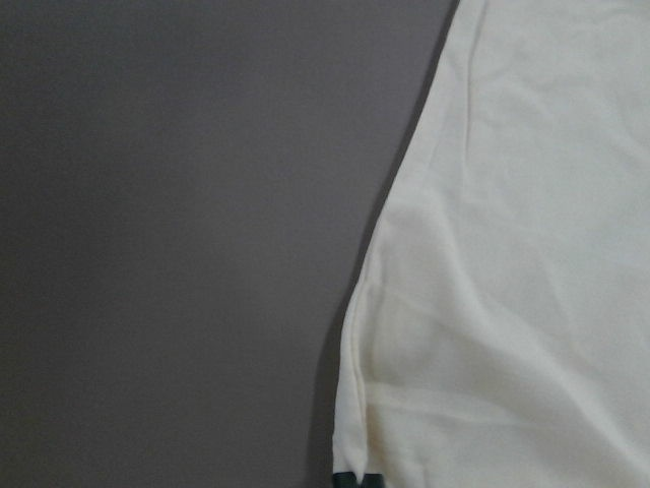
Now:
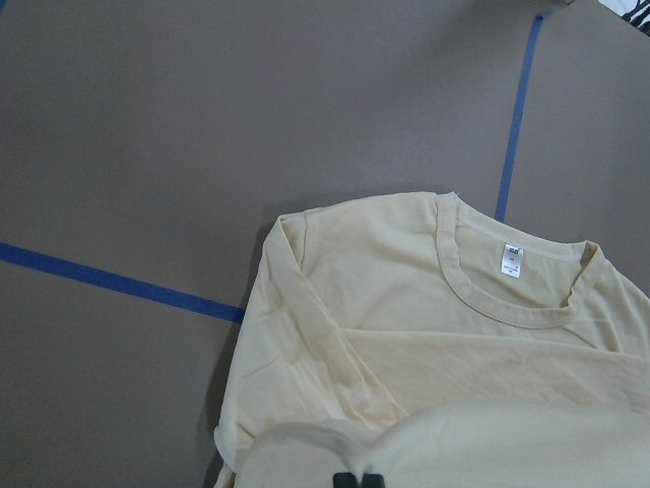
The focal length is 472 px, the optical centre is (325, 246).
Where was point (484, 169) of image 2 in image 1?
out of view
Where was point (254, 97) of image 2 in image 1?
out of view
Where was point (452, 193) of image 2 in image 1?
out of view
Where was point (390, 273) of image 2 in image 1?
out of view
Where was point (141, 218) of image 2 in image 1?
out of view
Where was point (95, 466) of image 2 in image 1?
out of view
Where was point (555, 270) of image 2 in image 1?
out of view
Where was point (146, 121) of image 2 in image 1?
out of view
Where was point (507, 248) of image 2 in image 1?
out of view
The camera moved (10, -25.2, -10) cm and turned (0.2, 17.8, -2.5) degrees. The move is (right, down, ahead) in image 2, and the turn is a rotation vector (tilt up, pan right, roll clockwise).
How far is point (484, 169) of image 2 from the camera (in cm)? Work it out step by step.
In image 1: out of view, so can't triangulate
Estimated depth ≈ 41.1 cm
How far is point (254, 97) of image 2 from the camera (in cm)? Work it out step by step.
In image 1: out of view, so can't triangulate
Estimated depth ≈ 34.2 cm
